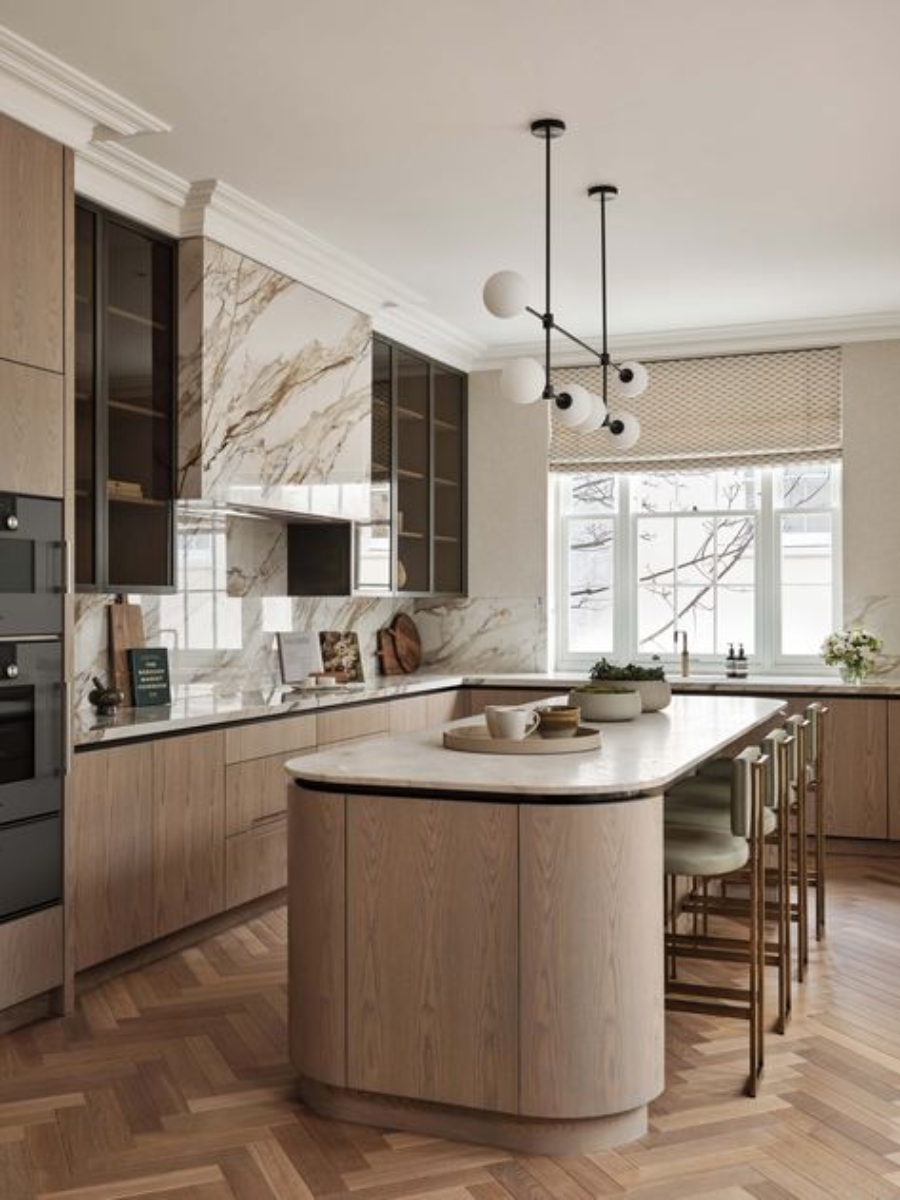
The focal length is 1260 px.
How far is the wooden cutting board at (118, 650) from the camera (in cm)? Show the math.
Edges: (125, 596), (127, 706)
True size ~ 42.3 cm
Apparent size = sqrt((127 - 125)**2 + (706 - 596)**2) = 110 px
Distance = focal length * true size / apparent size = 1260 * 42.3 / 110 = 484.5 cm
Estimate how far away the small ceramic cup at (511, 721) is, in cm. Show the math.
Edges: (485, 723), (537, 723)
True size ~ 14.5 cm
Apparent size = 537 - 485 = 52 px
Distance = focal length * true size / apparent size = 1260 * 14.5 / 52 = 351.3 cm
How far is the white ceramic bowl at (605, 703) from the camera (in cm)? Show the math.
Edges: (570, 704), (641, 704)
True size ~ 24.8 cm
Apparent size = 641 - 570 = 71 px
Distance = focal length * true size / apparent size = 1260 * 24.8 / 71 = 440.1 cm
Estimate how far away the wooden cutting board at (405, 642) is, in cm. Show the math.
Edges: (402, 611), (412, 673)
True size ~ 37.1 cm
Apparent size = sqrt((412 - 402)**2 + (673 - 611)**2) = 63 px
Distance = focal length * true size / apparent size = 1260 * 37.1 / 63 = 742.0 cm
